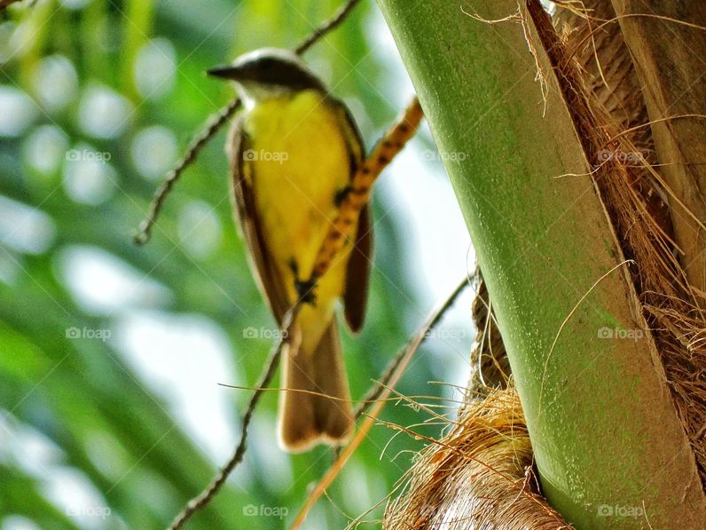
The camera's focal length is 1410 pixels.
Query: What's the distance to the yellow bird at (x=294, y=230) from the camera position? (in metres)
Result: Approx. 0.605 metres
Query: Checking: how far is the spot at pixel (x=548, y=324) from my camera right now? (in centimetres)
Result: Approx. 29.0 centimetres
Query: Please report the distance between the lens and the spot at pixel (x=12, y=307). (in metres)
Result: Approx. 0.583 metres
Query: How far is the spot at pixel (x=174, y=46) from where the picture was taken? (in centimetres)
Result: Approx. 60.5 centimetres
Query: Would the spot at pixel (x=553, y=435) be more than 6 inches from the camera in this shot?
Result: Yes
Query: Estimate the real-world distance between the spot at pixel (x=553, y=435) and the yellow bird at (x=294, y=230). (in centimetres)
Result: Approx. 32.6 centimetres
